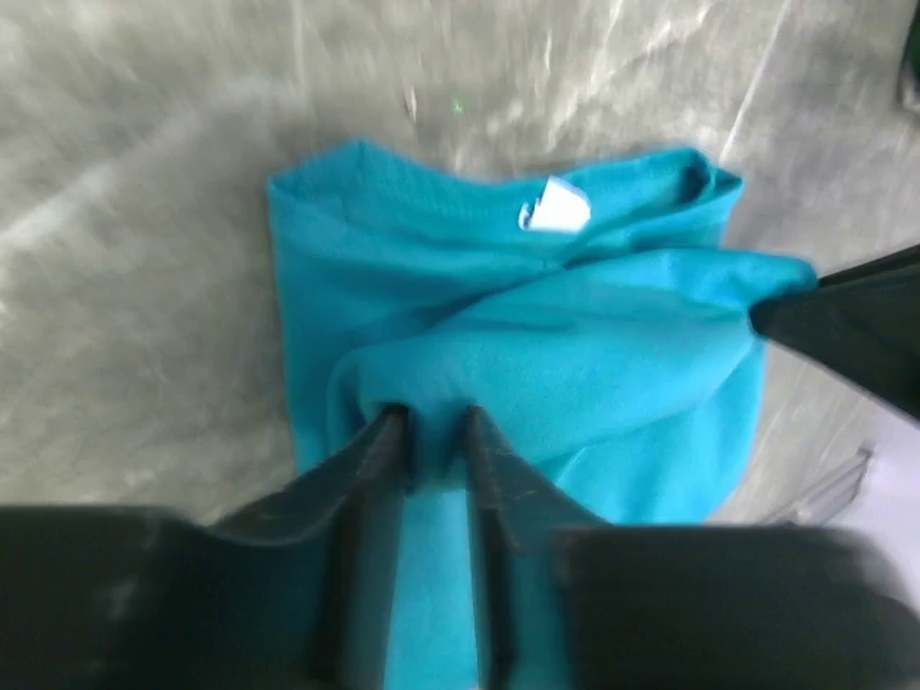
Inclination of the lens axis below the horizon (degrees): 48 deg
